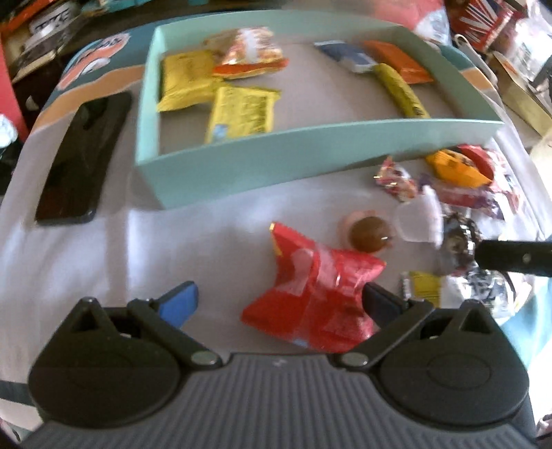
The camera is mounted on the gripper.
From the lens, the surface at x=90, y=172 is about 18 centimetres away.
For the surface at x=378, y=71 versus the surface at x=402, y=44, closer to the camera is the surface at x=378, y=71.
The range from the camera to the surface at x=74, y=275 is 15 centimetres.
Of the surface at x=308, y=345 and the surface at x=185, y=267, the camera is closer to the surface at x=308, y=345.
